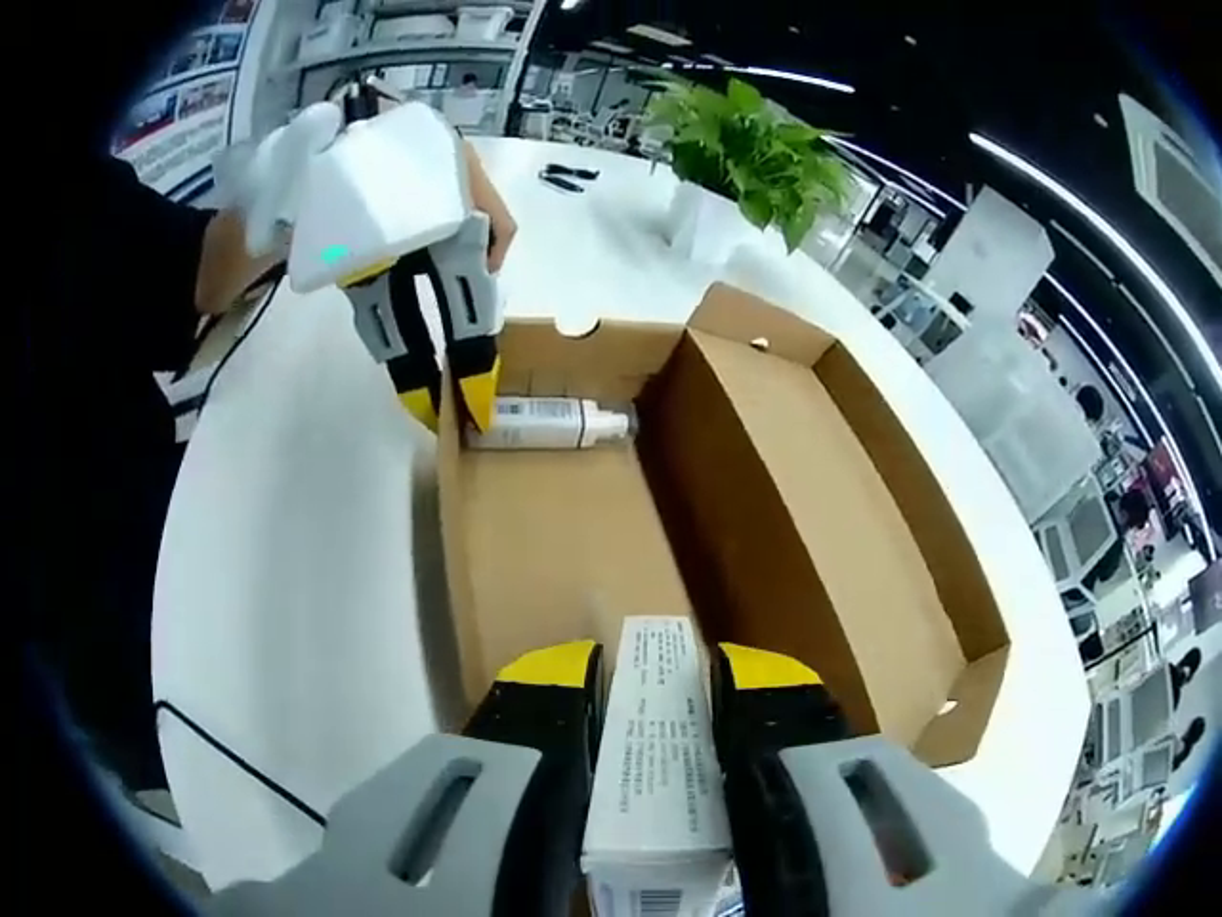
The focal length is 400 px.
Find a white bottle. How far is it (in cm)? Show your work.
Position in the image: (524, 421)
Endpoints: (550, 398), (550, 447)
Apparent size = 447 - 398 = 49 px
True size ~ 3.4 cm
Depth = focal length * true size / apparent size = 400 * 3.4 / 49 = 27.8 cm
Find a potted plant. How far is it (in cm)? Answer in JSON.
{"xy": [736, 144], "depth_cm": 45.1}
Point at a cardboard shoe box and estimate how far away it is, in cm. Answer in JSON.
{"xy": [774, 511], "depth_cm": 20.6}
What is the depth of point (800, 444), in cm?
24.5
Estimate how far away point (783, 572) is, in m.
0.198
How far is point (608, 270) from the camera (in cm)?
49.7
